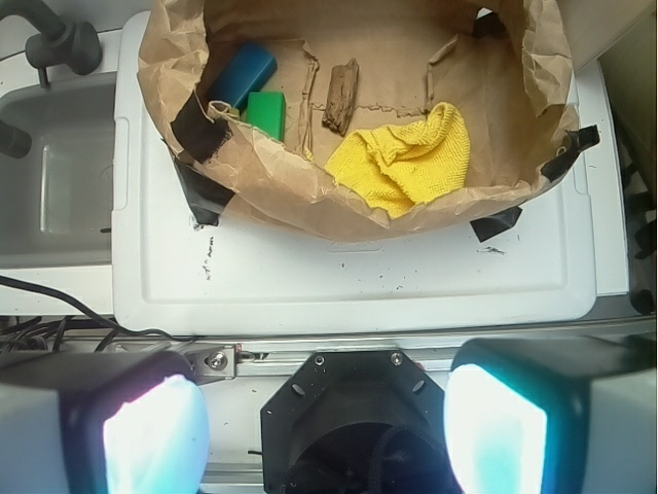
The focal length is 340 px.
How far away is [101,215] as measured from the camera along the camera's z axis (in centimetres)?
32.3

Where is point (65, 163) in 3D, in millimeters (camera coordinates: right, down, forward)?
(-254, -91, 333)

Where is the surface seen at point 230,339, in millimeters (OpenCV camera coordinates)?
(-68, 72, 282)

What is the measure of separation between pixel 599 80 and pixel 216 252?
385mm

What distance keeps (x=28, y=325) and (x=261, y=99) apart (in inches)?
11.75

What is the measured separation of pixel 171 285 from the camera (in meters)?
0.284

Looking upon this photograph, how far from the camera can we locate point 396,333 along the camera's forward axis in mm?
278

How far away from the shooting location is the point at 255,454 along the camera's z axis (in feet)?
0.940

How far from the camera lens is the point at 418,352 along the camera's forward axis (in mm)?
274

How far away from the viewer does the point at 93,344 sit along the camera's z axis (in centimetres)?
29.1

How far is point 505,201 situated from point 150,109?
19.3 cm

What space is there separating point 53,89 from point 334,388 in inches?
15.27

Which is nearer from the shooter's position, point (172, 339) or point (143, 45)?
point (143, 45)

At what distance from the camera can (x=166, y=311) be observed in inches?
11.11

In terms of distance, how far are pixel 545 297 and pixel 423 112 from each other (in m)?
0.188

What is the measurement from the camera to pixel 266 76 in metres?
0.281

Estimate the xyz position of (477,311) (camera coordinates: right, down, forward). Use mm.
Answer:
(136, 49, 276)

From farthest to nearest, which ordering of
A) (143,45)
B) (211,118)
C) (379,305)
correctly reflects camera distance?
1. (379,305)
2. (143,45)
3. (211,118)

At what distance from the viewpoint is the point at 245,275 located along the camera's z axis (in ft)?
0.929

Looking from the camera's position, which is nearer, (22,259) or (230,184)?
(230,184)

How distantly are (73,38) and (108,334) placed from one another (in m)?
0.268

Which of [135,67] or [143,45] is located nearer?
[143,45]

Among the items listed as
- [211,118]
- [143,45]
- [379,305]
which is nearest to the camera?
[211,118]
